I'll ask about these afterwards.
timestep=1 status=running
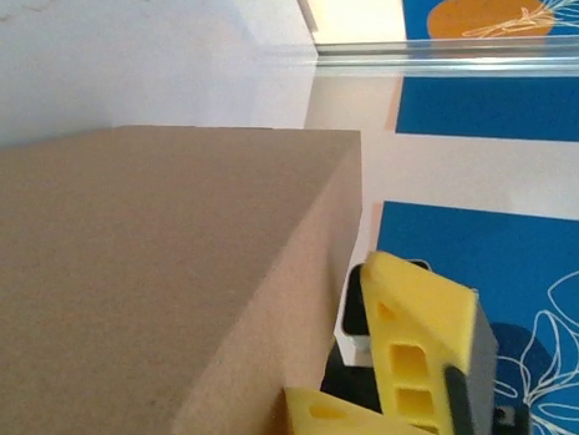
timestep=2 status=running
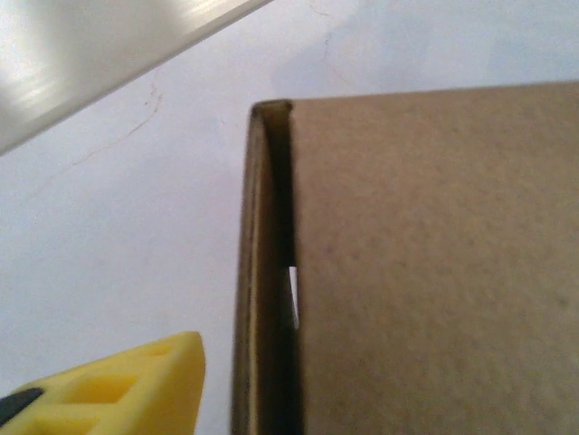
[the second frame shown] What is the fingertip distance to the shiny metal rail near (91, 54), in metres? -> 0.369
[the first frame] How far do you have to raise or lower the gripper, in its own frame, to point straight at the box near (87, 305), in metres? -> up by 0.025
